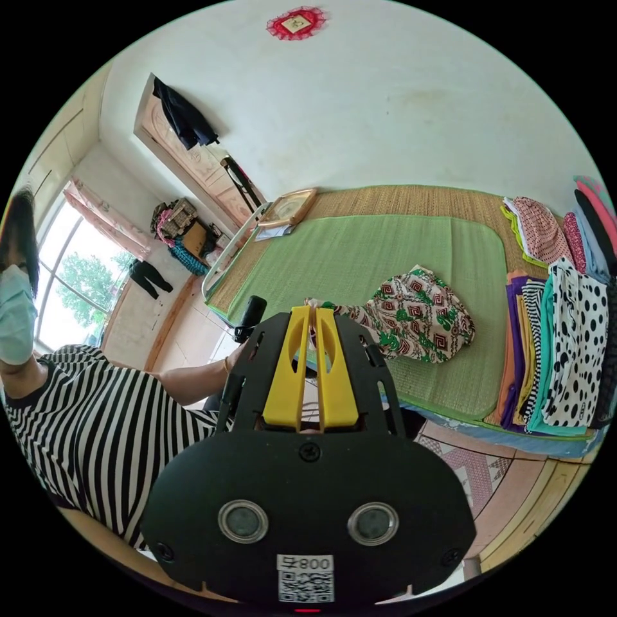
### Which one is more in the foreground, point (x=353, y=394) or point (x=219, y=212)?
Point (x=353, y=394) is closest.

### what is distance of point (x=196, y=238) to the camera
Close to 219.7 cm.

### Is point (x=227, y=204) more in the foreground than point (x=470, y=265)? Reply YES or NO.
NO.

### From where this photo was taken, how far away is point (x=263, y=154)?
That's 92.3 cm.

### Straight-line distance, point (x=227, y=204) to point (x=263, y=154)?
It comes to 112.4 cm.

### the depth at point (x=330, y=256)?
Approximately 76.5 cm.

